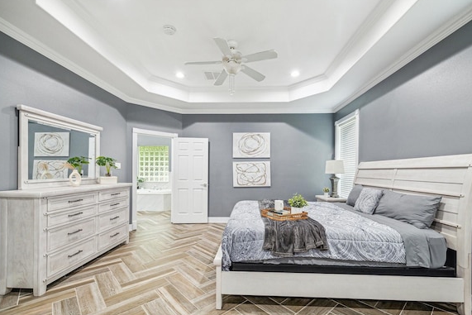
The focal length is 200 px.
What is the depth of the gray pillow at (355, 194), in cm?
320.1
